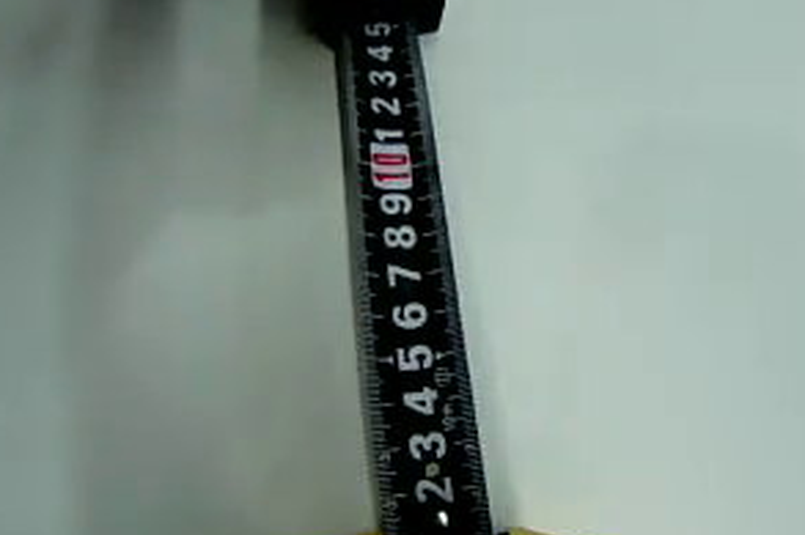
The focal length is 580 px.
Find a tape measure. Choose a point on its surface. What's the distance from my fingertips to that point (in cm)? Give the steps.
Where the fingertips would meet: pixel (469, 524), depth ≈ 12.5 cm
Tape measure: pixel (435, 522), depth ≈ 10.9 cm
Ahead = object depth - fingertip depth = 10.9 - 12.5 = -1.6 cm
Right of the fingertips ≈ -0.7 cm
Down from the fingertips ≈ -0.9 cm
Distance = √(ahead² + right² + down²) = √((-1.6)² + (-0.7)² + (-0.9)²) = 2.0 cm
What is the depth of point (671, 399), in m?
0.13
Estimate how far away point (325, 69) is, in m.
0.17
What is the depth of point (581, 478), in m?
0.13
